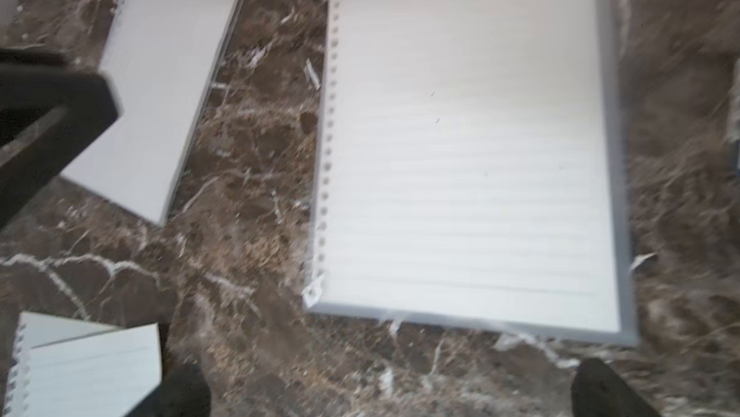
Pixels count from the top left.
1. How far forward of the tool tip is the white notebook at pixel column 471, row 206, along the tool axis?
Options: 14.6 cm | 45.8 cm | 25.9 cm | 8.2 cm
14.6 cm
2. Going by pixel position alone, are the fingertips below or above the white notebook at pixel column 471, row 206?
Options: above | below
below
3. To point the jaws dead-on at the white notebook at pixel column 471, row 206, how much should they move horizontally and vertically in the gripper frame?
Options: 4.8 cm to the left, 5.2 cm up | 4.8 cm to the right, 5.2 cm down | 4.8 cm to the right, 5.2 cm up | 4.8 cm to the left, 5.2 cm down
4.8 cm to the right, 5.2 cm down
